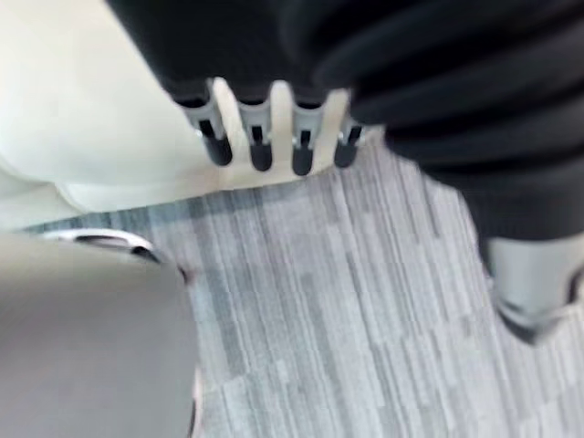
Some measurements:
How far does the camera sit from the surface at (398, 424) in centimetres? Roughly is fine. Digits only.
70
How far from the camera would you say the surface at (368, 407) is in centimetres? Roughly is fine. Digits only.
68
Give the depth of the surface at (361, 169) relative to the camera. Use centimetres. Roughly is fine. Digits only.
74
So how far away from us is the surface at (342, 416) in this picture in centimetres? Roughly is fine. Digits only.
65
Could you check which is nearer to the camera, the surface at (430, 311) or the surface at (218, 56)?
surface at (218, 56)
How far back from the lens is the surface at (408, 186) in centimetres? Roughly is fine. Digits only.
78
